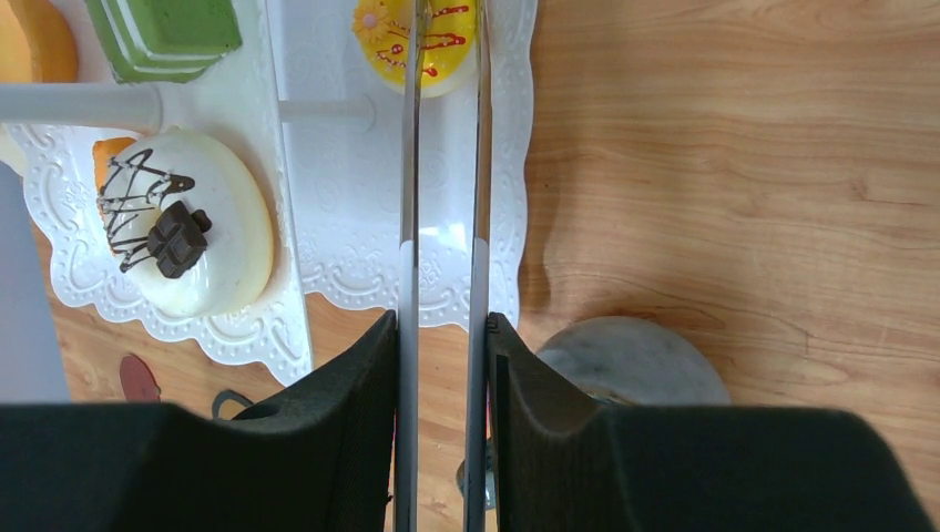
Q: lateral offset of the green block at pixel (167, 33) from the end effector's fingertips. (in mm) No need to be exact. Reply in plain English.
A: With respect to the gripper tips, the lateral displacement of the green block at pixel (167, 33) is 82 millimeters to the left.
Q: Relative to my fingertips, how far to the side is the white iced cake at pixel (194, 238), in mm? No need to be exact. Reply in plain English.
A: To be in line with the white iced cake at pixel (194, 238), the fingertips should slide 78 millimeters to the left.
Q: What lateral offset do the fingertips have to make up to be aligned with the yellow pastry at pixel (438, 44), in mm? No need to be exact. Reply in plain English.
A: The off-center distance of the yellow pastry at pixel (438, 44) from the gripper centerline is 6 millimeters to the left.
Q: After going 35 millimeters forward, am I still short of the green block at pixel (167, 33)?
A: Yep
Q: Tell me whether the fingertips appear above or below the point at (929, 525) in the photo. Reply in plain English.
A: In the photo, the fingertips are above the point at (929, 525).
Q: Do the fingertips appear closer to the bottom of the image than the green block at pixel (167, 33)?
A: Yep.
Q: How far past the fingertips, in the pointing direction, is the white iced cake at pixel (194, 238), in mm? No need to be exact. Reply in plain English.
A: The axial distance from the jaws to the white iced cake at pixel (194, 238) is 19 millimeters.
